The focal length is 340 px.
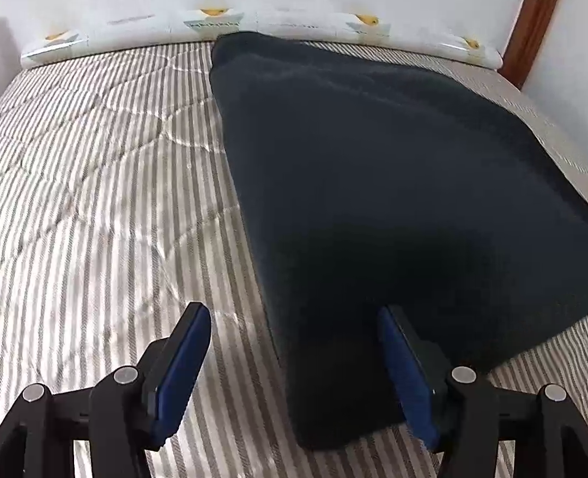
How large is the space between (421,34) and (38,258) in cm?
63.3

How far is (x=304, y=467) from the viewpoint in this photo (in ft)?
0.436

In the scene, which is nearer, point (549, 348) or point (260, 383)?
point (260, 383)

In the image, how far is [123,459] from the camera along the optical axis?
0.157 ft

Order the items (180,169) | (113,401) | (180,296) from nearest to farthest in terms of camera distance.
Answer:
(113,401) < (180,296) < (180,169)

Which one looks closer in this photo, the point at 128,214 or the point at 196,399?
the point at 196,399

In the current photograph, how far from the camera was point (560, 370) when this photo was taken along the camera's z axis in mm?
173

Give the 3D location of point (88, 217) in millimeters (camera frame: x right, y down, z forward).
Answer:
(-145, -14, 205)

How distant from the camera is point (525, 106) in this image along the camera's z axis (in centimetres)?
44.0

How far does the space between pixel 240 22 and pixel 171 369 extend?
46.2cm

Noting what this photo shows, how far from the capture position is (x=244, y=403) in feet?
0.491

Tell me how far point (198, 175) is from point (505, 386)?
260 mm

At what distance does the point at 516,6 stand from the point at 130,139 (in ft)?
2.629

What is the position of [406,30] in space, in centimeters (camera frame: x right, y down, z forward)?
(19.7, -35.8, 47.6)

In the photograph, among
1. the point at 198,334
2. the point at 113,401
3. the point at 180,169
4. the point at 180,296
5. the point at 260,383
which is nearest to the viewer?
the point at 113,401

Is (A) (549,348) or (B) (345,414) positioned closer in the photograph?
(B) (345,414)

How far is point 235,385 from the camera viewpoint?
0.507 ft

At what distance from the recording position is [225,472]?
0.417 ft

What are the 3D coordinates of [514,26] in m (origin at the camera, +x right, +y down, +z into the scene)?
(0.504, -0.473, 0.522)

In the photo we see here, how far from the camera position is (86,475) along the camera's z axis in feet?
0.356

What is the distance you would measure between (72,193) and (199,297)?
0.452 feet

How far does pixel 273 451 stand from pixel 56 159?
0.910 feet

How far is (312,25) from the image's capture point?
426 mm
